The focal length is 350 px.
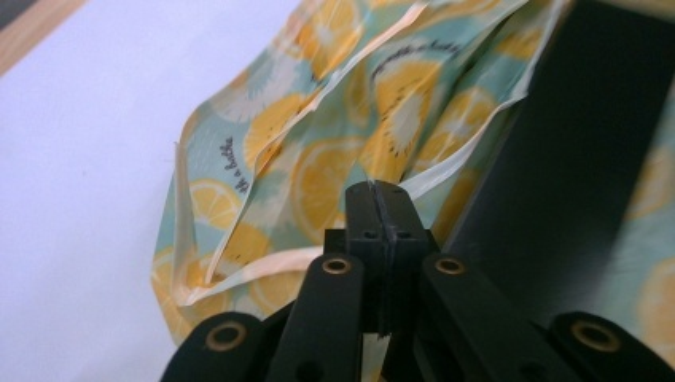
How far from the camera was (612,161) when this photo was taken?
12.2 centimetres

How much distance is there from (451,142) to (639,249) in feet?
0.259

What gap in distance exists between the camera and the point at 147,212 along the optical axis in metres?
0.192

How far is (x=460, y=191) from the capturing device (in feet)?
0.373

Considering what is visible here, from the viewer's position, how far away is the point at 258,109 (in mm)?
143

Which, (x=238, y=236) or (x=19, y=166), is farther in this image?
(x=19, y=166)

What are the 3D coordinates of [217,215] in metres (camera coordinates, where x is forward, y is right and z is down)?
(0.129, -0.044, 0.010)

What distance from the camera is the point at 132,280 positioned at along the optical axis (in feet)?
0.583

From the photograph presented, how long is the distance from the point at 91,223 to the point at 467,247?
199mm

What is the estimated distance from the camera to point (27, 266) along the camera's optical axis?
0.613 feet

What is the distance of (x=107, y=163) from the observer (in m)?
0.207

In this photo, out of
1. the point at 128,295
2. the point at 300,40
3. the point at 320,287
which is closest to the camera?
the point at 320,287

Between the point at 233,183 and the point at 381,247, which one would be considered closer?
the point at 381,247

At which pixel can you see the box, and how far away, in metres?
[575,159], 0.124 metres

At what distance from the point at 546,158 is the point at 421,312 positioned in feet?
0.280

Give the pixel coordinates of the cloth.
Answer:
(319, 159)

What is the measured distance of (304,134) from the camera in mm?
136

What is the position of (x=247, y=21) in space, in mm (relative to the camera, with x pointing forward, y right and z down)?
(239, -62, -118)
